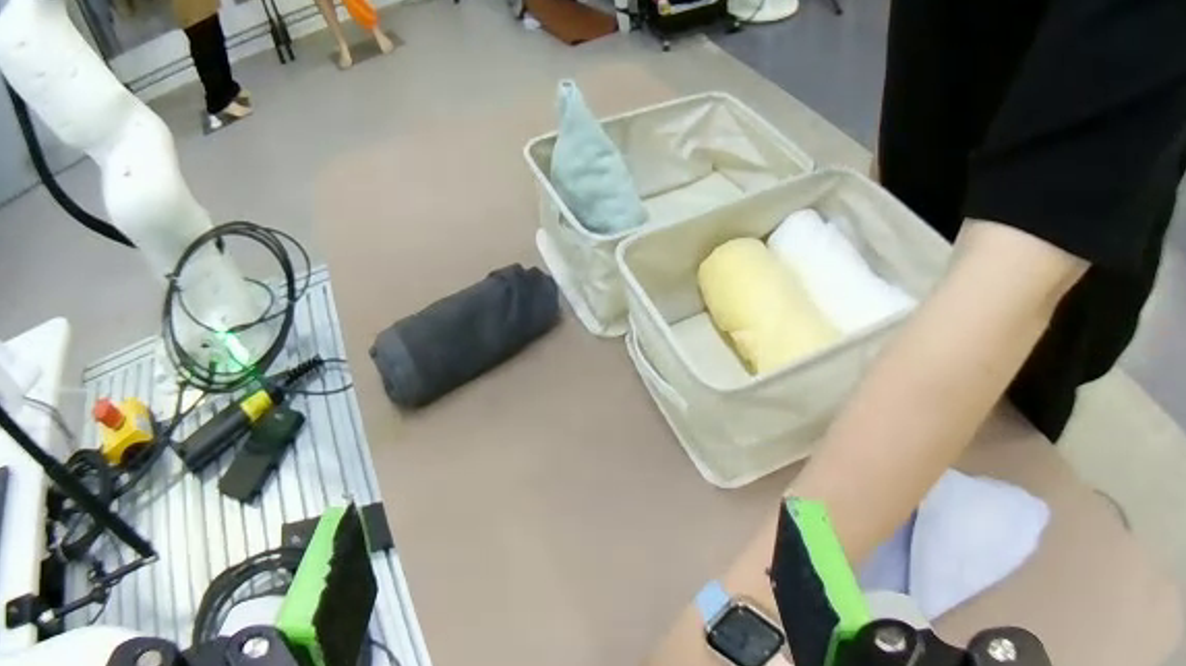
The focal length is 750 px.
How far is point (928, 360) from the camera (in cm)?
39.2
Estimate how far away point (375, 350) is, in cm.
75.3
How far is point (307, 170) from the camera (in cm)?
294.5
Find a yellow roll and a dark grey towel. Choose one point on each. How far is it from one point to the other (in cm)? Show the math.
Yellow roll: pixel (766, 313), depth ≈ 70.4 cm
Dark grey towel: pixel (439, 348), depth ≈ 75.1 cm
Offset in the image plane ≈ 32.3 cm
Depth offset = 75.1 - 70.4 = 4.7 cm
Total distance = sqrt(offset in the image plane^2 + depth offset^2) = sqrt(32.3^2 + 4.7^2) = 32.6 cm
